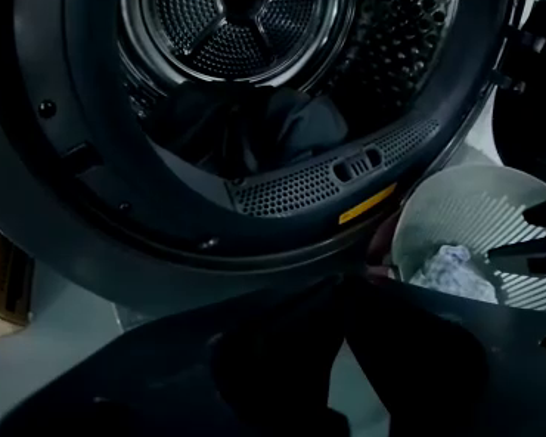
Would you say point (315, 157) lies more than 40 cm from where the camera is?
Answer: no
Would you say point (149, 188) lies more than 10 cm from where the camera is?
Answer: yes
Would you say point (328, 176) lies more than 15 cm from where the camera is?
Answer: yes
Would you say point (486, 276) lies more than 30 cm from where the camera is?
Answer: yes
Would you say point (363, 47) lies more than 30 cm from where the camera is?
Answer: yes
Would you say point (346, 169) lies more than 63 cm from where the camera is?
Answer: no
